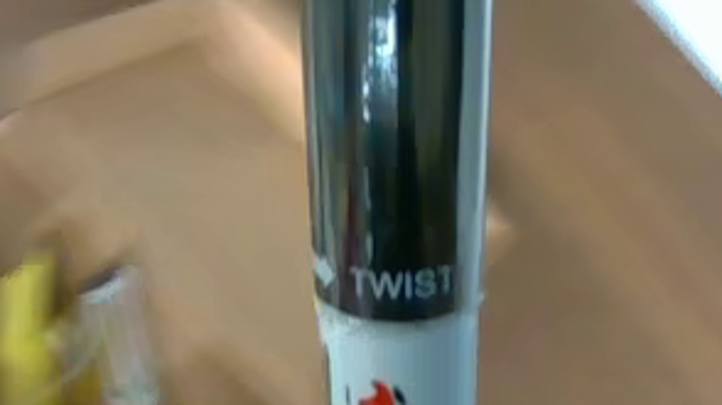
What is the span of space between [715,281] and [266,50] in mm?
299

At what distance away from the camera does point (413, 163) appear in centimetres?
6.2

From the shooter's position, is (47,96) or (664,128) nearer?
(47,96)

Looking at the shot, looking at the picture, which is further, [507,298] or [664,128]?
[664,128]

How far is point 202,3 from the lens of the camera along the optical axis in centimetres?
44.1

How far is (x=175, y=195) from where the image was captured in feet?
1.237

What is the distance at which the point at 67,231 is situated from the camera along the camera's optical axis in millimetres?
452

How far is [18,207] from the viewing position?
0.421 meters

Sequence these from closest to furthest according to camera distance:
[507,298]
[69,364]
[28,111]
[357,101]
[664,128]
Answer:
[357,101] → [28,111] → [69,364] → [507,298] → [664,128]

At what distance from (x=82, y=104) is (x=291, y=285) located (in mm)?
128

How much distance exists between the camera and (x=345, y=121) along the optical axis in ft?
0.206

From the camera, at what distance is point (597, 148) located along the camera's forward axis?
0.494 metres

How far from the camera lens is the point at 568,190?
48.4 centimetres

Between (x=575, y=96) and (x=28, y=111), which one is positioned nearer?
(x=28, y=111)

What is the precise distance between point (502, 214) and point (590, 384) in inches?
4.42

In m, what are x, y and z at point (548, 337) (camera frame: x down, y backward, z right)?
(0.079, -0.456, 0.110)

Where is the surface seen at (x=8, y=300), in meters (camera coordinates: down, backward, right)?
(0.050, -0.408, -0.177)

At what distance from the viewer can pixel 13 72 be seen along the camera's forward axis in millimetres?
476

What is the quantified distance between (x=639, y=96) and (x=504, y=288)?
6.17 inches

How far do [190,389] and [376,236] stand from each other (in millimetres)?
393

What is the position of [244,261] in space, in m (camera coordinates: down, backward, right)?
(0.028, -0.372, -0.053)

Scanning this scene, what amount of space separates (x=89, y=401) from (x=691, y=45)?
0.428 meters

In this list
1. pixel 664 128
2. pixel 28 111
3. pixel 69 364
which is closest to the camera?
pixel 28 111
